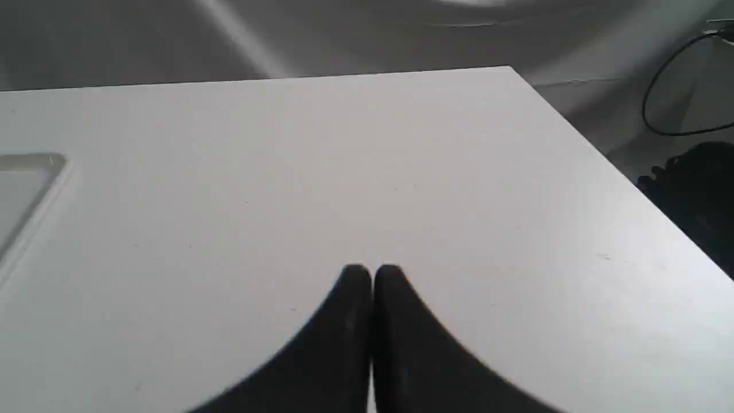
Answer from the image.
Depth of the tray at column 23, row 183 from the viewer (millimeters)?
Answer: about 436 millimeters
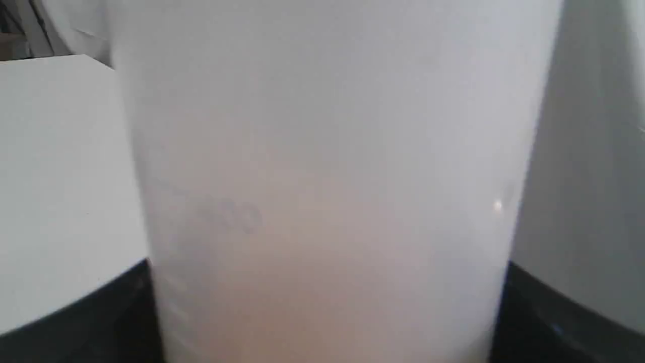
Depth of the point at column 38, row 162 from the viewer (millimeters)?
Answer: about 469 millimeters
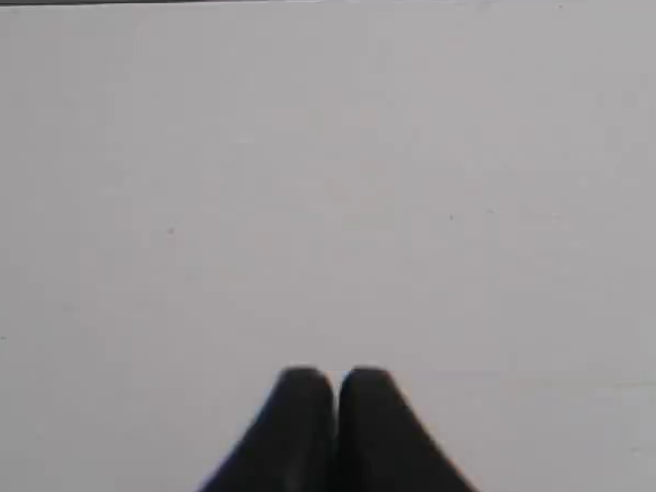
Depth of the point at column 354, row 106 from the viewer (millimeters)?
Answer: about 539 millimeters
